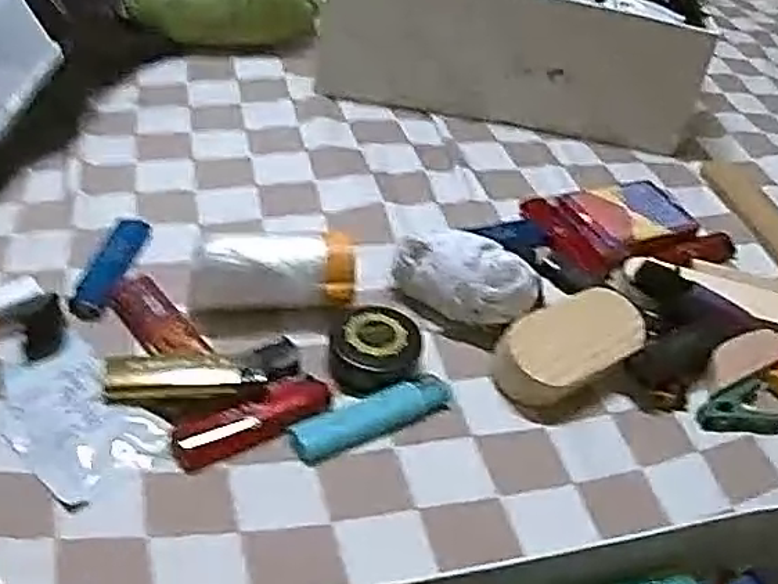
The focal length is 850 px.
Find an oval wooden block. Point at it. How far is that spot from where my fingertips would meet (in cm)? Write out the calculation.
Where the fingertips would meet: at (354, 552), depth ~ 13.1 cm
Oval wooden block: at (583, 335), depth ~ 43.7 cm
Forward = object depth - fingertip depth = 43.7 - 13.1 = 30.6 cm
Right of the fingertips ~ 12.0 cm
Down from the fingertips ~ -3.2 cm
Distance = sqrt(forward**2 + right**2 + down**2) = sqrt(30.6**2 + 12.0**2 + (-3.2)**2) = 33.0 cm
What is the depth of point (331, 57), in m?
0.630
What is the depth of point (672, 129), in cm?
65.0
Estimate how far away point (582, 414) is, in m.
0.432
